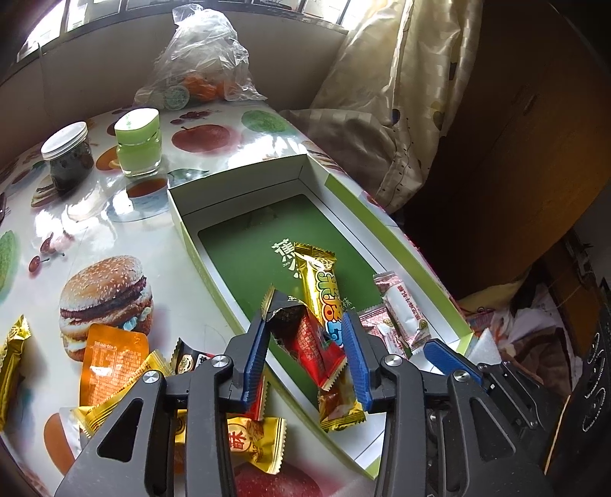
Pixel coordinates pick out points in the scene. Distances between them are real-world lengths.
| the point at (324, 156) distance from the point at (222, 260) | 214 millimetres. |
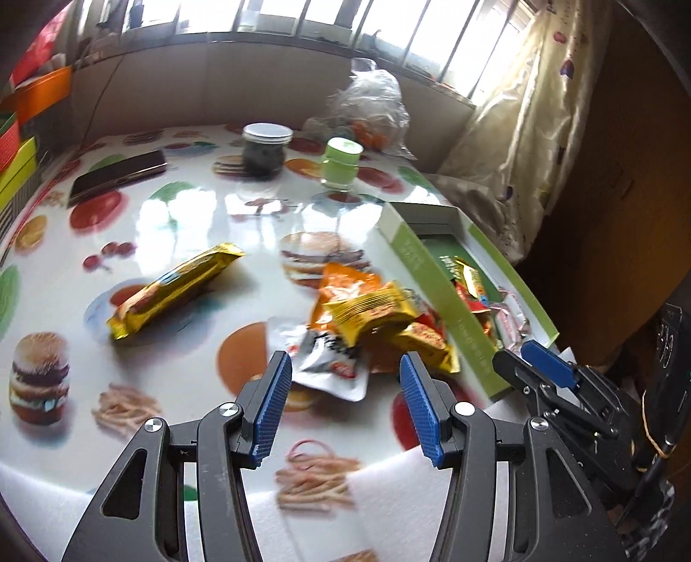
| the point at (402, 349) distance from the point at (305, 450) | 111 millimetres. |
